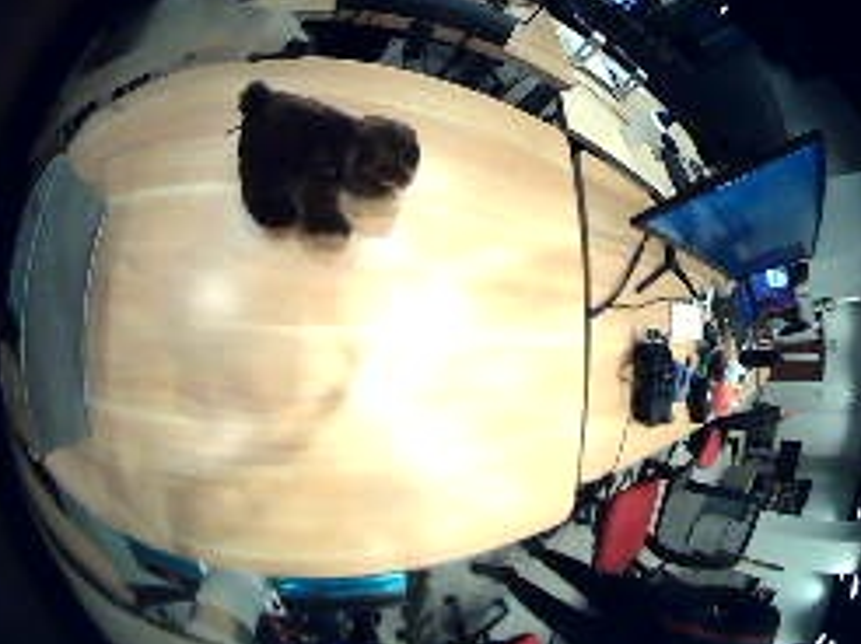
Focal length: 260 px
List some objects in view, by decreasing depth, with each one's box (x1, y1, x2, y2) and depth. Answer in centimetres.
- black bag: [686, 374, 710, 424], 66.2 cm
- black bag: [630, 340, 676, 427], 49.3 cm
- brown stuffed animal: [238, 80, 420, 234], 18.1 cm

